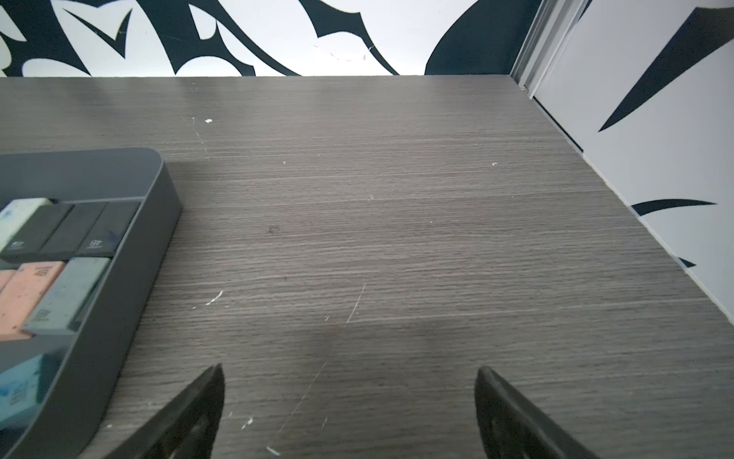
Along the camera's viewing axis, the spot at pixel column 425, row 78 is 39.0 centimetres out.
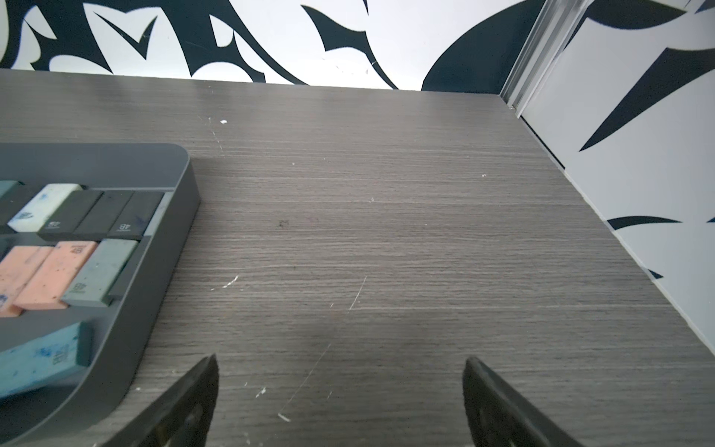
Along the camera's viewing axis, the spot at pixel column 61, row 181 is 22.0 centimetres out.
